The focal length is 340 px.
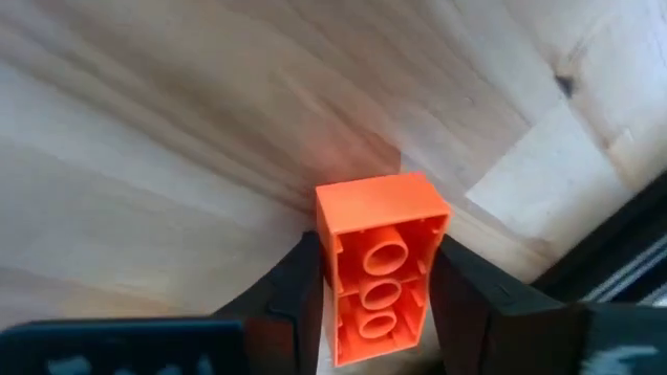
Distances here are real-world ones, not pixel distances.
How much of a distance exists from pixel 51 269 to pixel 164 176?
42 mm

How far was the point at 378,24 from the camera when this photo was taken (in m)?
0.08

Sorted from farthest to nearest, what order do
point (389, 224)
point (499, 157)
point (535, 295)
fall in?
1. point (499, 157)
2. point (389, 224)
3. point (535, 295)

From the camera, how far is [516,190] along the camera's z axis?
0.13 metres

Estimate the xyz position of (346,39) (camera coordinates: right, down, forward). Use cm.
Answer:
(0.3, -3.6, 8.1)

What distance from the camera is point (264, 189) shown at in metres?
0.10

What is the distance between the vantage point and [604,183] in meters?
0.15

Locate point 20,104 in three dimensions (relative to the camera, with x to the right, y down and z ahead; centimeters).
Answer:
(-6.4, -1.7, 6.9)

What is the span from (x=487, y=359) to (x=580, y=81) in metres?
0.10

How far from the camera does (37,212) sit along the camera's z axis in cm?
8.2

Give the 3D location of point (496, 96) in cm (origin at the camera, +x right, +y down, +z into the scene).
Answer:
(5.0, -2.8, 10.3)

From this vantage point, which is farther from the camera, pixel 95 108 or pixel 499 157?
pixel 499 157

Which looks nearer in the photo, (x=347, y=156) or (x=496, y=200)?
(x=347, y=156)

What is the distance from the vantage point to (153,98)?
2.98 inches

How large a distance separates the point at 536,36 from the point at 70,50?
115 millimetres

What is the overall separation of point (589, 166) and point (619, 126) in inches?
0.70

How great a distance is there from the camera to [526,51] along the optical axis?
9.8 centimetres

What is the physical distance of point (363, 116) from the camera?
3.70 inches

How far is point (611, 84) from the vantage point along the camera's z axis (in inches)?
4.52

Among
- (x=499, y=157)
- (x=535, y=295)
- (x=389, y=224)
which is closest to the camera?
(x=535, y=295)

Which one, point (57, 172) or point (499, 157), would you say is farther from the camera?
point (499, 157)

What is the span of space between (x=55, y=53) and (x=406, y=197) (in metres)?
0.08

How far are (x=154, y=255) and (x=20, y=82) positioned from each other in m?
0.05
